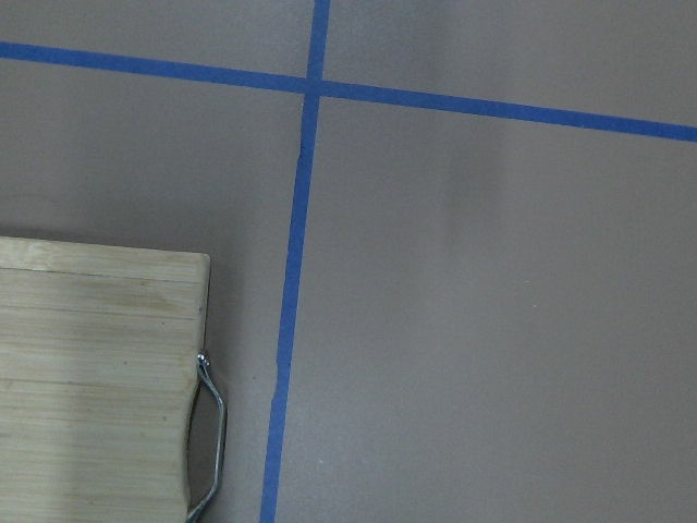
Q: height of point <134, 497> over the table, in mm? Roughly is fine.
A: Approx. 19 millimetres
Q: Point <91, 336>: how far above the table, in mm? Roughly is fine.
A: Approx. 19 millimetres
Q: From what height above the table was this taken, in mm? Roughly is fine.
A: Approx. 338 millimetres
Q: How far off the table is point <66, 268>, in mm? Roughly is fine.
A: Approx. 18 millimetres
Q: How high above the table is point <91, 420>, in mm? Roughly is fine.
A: Approx. 19 millimetres
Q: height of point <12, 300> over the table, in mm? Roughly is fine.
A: Approx. 18 millimetres
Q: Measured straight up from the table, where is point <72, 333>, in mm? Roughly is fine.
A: Approx. 19 millimetres
